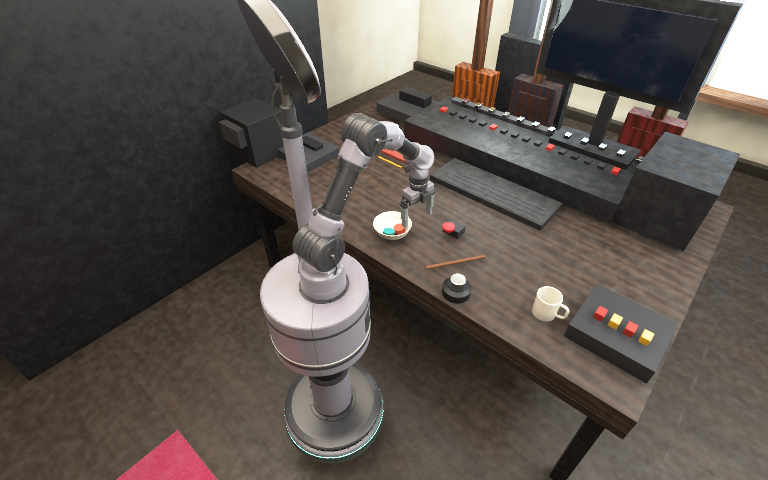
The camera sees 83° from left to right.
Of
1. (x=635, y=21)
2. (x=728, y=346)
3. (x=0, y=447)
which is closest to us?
(x=635, y=21)

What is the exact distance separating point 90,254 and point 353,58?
3.256 metres

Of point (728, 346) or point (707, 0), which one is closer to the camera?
point (707, 0)

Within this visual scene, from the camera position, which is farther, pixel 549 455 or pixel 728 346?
pixel 728 346

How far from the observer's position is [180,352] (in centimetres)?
234.5

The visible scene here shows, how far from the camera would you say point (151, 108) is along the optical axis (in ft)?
6.826

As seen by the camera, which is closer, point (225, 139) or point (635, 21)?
point (635, 21)

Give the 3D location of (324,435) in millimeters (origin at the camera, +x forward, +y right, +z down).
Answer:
(1742, -239, 784)

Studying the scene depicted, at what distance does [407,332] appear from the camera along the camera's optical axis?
2439 millimetres

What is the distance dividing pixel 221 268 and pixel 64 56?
1.434 meters

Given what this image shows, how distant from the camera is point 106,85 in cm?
189.4

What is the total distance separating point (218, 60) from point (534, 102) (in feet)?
6.082

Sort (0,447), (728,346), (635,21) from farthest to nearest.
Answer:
1. (728,346)
2. (0,447)
3. (635,21)

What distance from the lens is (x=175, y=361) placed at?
230.3 centimetres

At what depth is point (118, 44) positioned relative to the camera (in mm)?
1859

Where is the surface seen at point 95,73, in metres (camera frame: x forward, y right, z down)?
(1.843, -1.224, -0.707)

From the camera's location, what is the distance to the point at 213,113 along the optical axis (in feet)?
7.666

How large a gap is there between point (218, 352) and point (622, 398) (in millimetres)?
1917

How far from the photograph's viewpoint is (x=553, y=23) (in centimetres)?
208.1

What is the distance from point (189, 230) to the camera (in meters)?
2.551

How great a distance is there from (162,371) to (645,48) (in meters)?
2.754

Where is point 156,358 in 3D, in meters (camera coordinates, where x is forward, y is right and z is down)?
(2.317, -1.214, 0.632)

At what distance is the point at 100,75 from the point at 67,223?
69.9cm
